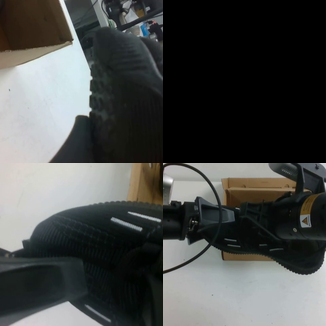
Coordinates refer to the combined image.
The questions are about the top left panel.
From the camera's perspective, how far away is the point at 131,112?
0.09 metres

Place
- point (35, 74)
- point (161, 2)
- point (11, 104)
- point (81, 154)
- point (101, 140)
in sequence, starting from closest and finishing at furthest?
point (81, 154) → point (101, 140) → point (11, 104) → point (35, 74) → point (161, 2)

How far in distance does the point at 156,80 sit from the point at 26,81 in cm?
42.6

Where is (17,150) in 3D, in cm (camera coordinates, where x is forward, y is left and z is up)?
(40.9, 10.4, -11.2)

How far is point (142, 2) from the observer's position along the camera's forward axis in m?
2.02

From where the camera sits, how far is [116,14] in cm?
149.8

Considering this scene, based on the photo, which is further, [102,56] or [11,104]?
[11,104]

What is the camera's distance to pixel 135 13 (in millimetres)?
1887

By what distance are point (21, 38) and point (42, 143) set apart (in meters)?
0.20

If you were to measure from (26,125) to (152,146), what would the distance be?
0.39 m

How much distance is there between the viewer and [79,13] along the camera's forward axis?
1.56 meters

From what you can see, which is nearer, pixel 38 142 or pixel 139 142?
pixel 139 142

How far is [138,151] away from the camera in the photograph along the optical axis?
0.283 feet

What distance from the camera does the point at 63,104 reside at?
59.3 centimetres

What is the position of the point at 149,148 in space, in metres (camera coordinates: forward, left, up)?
(0.085, -0.022, -0.022)

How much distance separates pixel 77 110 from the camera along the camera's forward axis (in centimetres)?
64.6

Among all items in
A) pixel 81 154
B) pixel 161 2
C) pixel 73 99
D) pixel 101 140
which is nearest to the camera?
pixel 81 154

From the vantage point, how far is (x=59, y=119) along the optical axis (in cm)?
55.5

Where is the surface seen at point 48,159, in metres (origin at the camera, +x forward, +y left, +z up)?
(0.474, 0.062, -0.147)

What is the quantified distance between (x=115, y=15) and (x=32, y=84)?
1.08 m

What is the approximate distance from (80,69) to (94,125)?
25.69 inches

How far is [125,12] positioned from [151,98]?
1.64m

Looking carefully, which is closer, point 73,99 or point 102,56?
point 102,56
